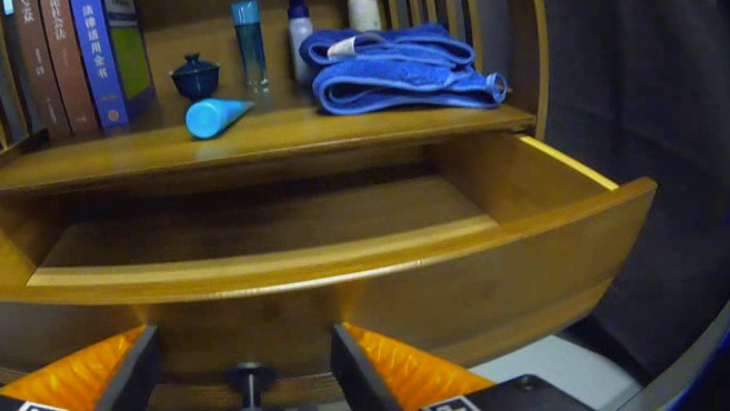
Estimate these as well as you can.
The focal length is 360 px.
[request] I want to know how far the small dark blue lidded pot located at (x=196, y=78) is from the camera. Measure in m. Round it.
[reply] Around 0.41 metres.
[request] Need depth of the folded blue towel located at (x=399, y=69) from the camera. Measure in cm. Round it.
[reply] Estimated at 30 centimetres.
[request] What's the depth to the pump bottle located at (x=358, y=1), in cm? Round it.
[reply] Maybe 45 centimetres.
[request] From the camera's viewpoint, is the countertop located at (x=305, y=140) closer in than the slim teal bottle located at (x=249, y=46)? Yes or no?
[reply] Yes.
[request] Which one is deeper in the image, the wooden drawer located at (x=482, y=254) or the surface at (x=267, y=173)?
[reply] I'd go with the surface at (x=267, y=173).
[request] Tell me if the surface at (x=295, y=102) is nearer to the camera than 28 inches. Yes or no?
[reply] Yes.
